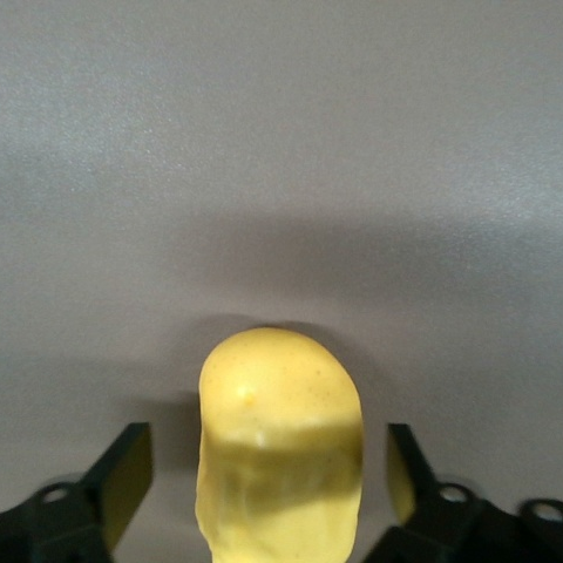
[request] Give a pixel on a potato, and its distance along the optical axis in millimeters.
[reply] (x=279, y=452), 128 millimetres
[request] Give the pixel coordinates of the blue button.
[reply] blue button not visible
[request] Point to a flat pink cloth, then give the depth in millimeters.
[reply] not in the image
